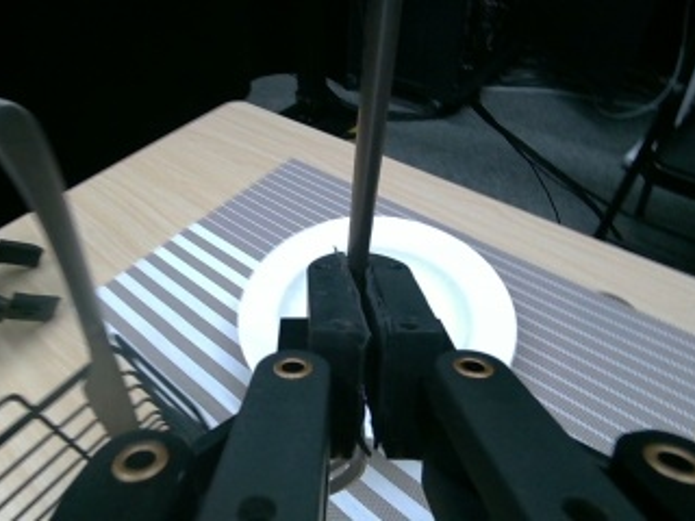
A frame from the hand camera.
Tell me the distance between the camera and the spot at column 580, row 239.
46.9 centimetres

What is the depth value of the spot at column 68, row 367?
37.3 centimetres

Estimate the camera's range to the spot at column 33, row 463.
31.7 centimetres

